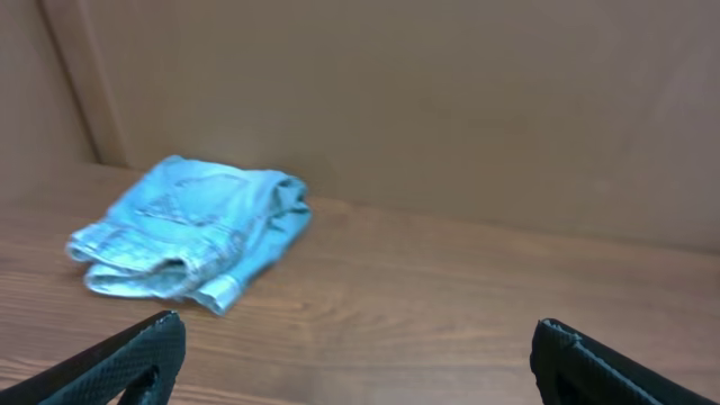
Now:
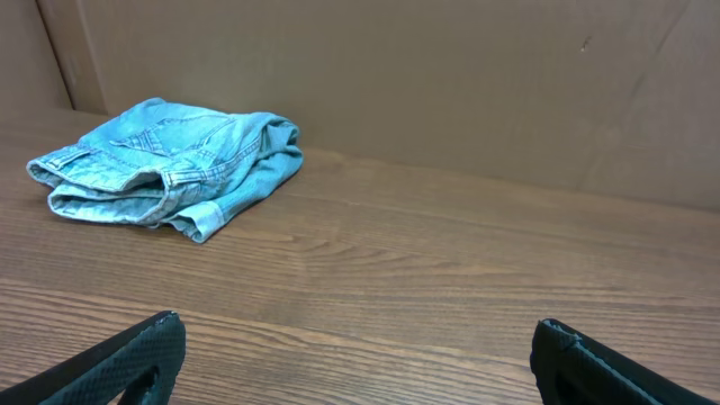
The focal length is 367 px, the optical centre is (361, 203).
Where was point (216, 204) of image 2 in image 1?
[232, 277]
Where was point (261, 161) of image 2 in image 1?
[272, 219]
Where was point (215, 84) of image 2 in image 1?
[228, 142]
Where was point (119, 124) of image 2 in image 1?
[143, 189]
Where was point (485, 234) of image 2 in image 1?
[480, 291]
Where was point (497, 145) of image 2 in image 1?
[494, 194]
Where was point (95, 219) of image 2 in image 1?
[127, 295]
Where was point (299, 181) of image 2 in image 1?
[307, 238]
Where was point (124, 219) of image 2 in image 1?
[152, 294]
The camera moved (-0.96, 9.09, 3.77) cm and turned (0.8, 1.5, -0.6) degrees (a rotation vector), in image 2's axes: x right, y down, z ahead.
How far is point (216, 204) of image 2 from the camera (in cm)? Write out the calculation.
Same point in image 1: (232, 277)
Lens distortion: small
Corrected for the turn = (232, 277) rotated by (-0.8, -1.5, 0.6) degrees = (220, 282)
Parallax in y = 282 - 204 = 78 px
Pixels from centre = 282 - 203 = 79 px
Depth = (focal length * move down - pixels from centre * move ahead) / parallax = (367 * 9.09 - 79 * 3.77) / 78 = (3336.03 - 297.83) / 78 = 3038.2 / 78 = 39.0 cm
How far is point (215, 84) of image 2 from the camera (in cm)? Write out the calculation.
Same point in image 1: (228, 142)
Lens distortion: small
Corrected for the turn = (228, 142) rotated by (-0.8, -1.5, 0.6) degrees = (218, 145)
Parallax in y = 145 - 84 = 61 px
Pixels from centre = 145 - 203 = -58 px
Depth = (focal length * move down - pixels from centre * move ahead) / parallax = (367 * 9.09 - (-58) * 3.77) / 61 = (3336.03 - (-218.66)) / 61 = 3554.69 / 61 = 58.3 cm
